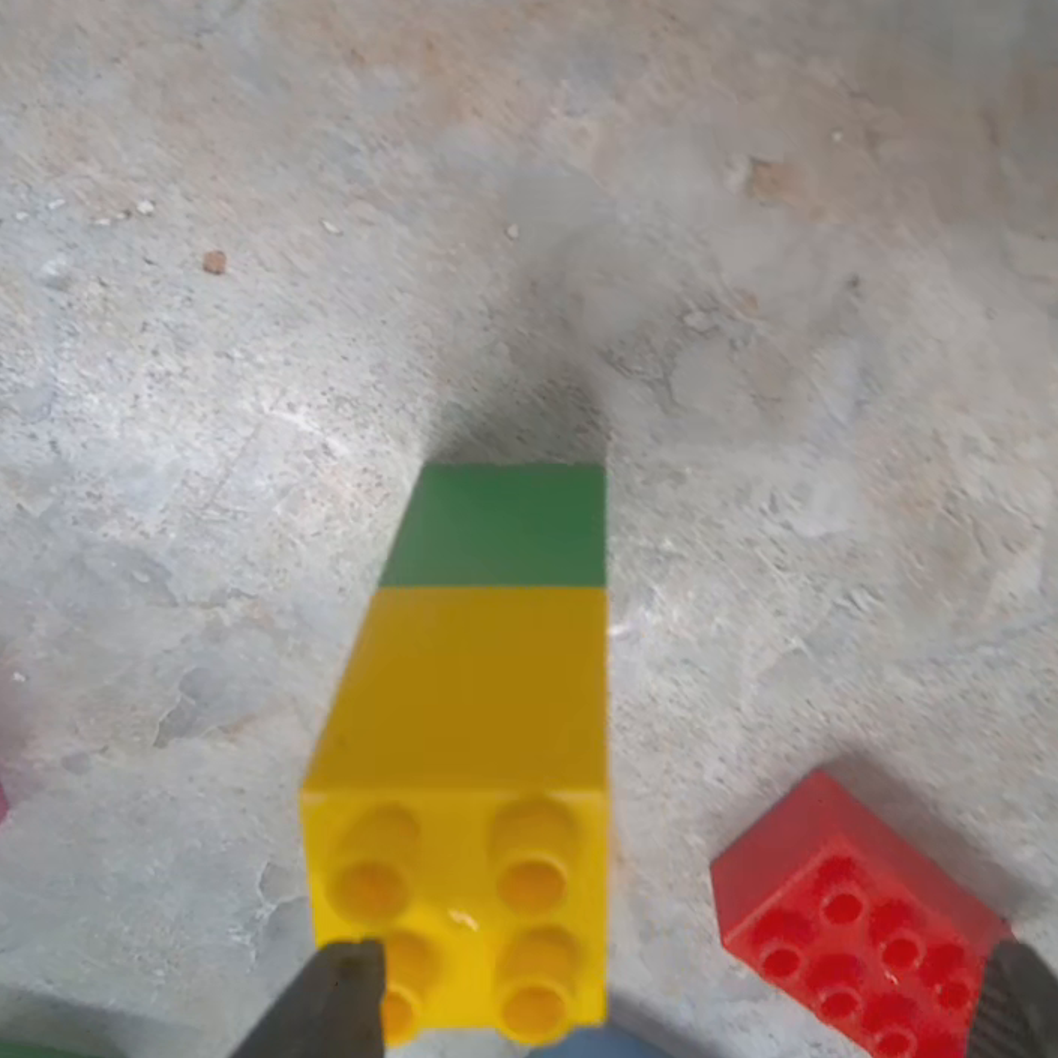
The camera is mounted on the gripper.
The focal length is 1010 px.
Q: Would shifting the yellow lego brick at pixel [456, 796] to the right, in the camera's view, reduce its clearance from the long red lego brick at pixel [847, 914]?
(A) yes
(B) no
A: (A)
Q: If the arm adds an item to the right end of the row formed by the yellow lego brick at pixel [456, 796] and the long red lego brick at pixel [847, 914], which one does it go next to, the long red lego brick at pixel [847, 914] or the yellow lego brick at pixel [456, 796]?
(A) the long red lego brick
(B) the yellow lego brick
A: (A)
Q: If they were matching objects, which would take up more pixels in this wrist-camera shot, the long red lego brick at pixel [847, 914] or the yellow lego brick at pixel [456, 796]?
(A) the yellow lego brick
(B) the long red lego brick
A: (A)
